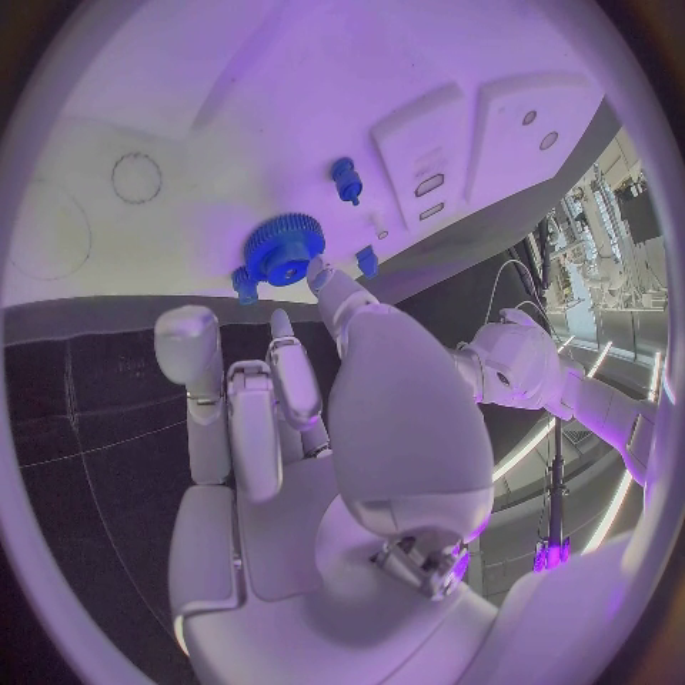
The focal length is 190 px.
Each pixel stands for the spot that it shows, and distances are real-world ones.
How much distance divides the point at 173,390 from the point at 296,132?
701 millimetres

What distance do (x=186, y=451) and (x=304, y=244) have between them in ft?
2.20

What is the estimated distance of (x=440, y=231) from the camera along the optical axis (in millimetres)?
208

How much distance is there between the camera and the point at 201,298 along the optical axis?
15.2cm

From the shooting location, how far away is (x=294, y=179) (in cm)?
8.9

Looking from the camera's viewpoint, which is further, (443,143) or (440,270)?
(440,270)

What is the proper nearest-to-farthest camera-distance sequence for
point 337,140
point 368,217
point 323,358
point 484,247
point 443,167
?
point 337,140 < point 443,167 < point 368,217 < point 484,247 < point 323,358

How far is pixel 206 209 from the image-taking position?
0.259 feet

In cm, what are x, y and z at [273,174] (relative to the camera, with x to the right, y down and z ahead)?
(-3.2, -6.8, 8.1)

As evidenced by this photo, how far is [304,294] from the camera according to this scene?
0.25m

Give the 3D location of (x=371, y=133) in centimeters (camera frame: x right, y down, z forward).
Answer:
(1.8, -8.4, 7.4)

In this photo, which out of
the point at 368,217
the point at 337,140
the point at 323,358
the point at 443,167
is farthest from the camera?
the point at 323,358

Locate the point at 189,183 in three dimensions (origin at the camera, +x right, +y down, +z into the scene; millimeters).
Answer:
(-67, -58, 61)

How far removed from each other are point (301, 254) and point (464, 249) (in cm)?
33.8

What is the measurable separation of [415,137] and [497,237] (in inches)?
14.45

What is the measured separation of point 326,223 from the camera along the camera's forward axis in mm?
134

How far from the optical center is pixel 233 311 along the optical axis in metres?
0.21

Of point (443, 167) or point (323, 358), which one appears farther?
point (323, 358)

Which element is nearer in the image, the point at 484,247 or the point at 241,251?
the point at 241,251

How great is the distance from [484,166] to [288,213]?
14.9cm

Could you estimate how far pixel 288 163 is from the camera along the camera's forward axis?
0.08m

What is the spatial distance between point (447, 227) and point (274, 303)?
0.23m

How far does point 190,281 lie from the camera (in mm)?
123
